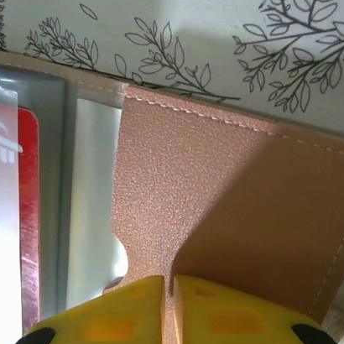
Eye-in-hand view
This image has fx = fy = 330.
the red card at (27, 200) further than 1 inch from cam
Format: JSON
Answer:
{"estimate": true}
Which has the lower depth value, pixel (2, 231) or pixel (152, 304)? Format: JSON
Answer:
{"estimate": "pixel (152, 304)"}
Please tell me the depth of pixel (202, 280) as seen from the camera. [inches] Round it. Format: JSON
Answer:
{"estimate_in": 3}
